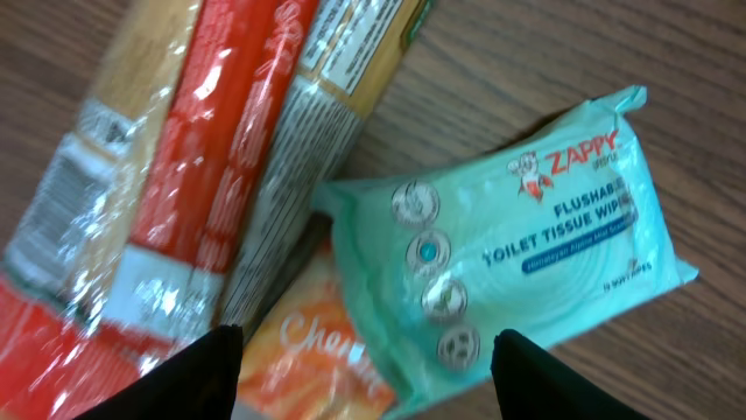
Which side of the barcode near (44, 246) is the inner side, facing the green packet near (514, 240), in the image, right or left?

right

Which of right or left would make the claim 'the barcode isn't on the gripper's ___' a lie, judging by the camera view?

left

The green packet near (514, 240) would linger in the frame longest under a pan in which direction, right or left?

right

